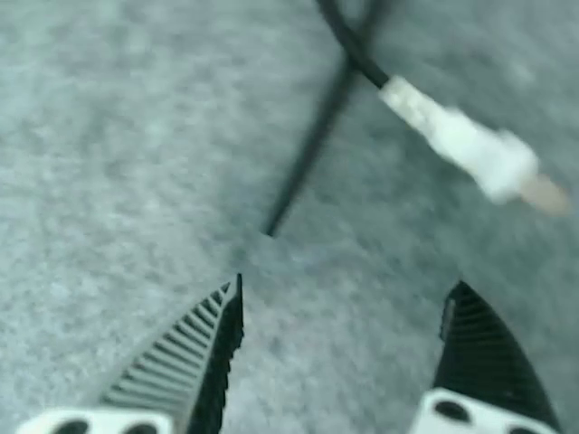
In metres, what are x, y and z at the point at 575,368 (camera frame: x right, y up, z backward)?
(0.097, -0.051, -0.134)

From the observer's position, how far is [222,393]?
0.10m

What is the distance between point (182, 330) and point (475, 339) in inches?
2.64

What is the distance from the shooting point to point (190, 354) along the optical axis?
0.09 metres

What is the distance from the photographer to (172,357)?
9.0cm

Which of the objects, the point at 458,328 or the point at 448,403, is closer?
the point at 448,403

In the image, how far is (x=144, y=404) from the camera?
7.8 centimetres

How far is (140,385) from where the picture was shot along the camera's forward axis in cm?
8.3

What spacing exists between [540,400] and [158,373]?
75mm

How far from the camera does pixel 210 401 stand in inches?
3.50

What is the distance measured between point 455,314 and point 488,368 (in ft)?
0.07

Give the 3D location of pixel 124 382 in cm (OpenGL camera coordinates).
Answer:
(-3.2, -3.4, -8.3)

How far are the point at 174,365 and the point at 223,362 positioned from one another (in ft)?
0.05

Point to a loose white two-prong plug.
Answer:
(470,149)

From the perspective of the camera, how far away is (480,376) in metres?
0.08

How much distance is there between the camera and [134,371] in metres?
0.09
